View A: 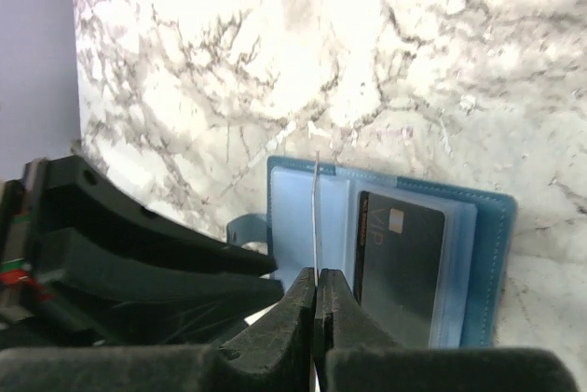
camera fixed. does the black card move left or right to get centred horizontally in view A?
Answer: Left
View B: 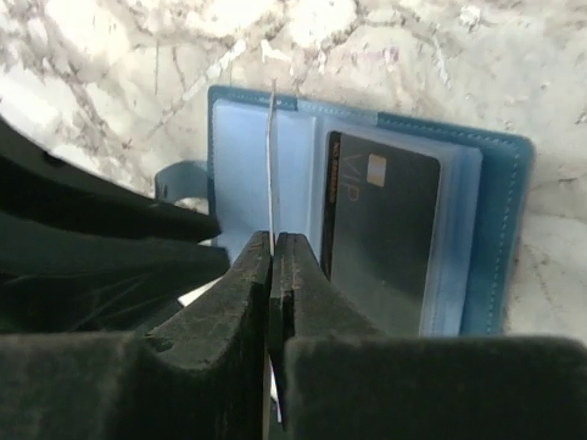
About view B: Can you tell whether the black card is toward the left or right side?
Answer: Right
